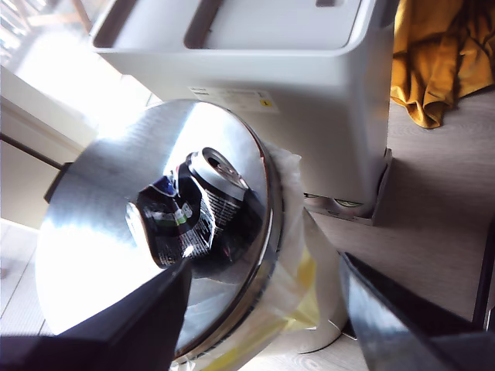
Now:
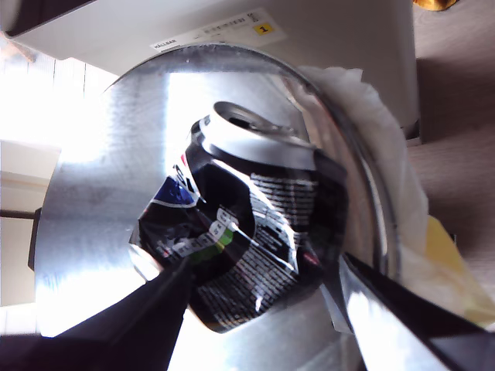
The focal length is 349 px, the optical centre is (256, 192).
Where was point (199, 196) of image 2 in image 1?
[177, 192]
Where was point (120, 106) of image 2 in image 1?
[153, 120]
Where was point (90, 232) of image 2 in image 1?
[101, 190]
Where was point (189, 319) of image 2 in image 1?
[145, 251]
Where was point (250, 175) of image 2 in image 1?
[205, 190]
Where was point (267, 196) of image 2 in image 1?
[209, 203]
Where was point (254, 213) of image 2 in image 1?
[201, 210]
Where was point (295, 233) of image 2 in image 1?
[216, 227]
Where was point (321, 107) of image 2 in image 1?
[264, 169]
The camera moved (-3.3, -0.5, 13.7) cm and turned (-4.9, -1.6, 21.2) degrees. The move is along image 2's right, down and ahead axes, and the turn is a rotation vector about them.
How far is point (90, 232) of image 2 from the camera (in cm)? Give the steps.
Same point in image 1: (101, 190)
Lens distortion: small
Without the rotation = (101, 190) rotated by (4.9, 1.6, -21.2) degrees = (117, 215)
Shift in x = 117 − 90 = 27 px
Pixels from centre = 117 − 256 = -139 px
Depth = (focal length × move right − pixels from centre × move ahead) ÷ shift = (349 × (-3.3) − (-139) × 13.7) ÷ 27 = (-1151.7 − (-1904.3)) ÷ 27 = 752.6 ÷ 27 = 27.9 cm
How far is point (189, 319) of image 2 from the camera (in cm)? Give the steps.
Same point in image 1: (145, 251)
Lens distortion: small
Without the rotation = (145, 251) rotated by (4.9, 1.6, -21.2) degrees = (180, 254)
Shift in y = 254 − 319 = -65 px
Pixels from centre = 254 − 192 = 62 px
Depth = (focal length × move down − pixels from centre × move ahead) ÷ shift = (349 × (-0.5) − 62 × 13.7) ÷ (-65) = (-174.5 − 849.4) ÷ (-65) = -1023.9 ÷ (-65) = 15.8 cm
